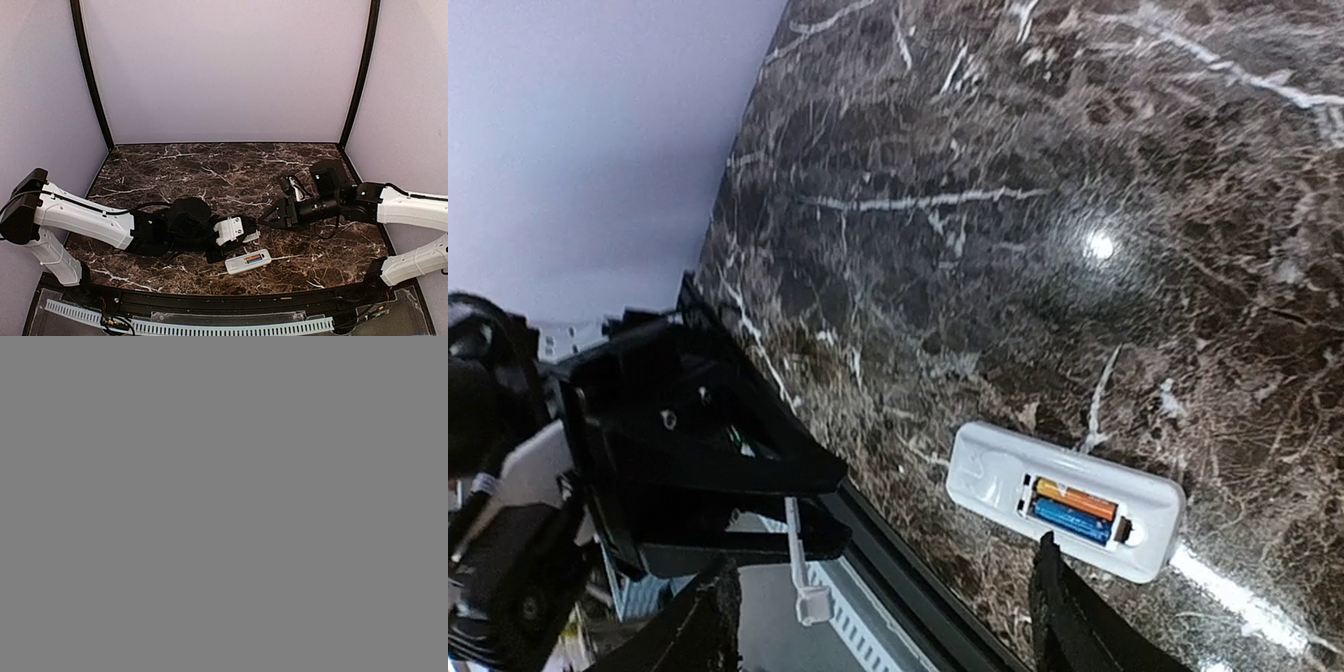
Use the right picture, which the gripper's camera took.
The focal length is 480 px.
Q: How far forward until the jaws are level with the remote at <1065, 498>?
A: 9.4 centimetres
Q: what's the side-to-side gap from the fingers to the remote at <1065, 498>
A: right 8.6 centimetres
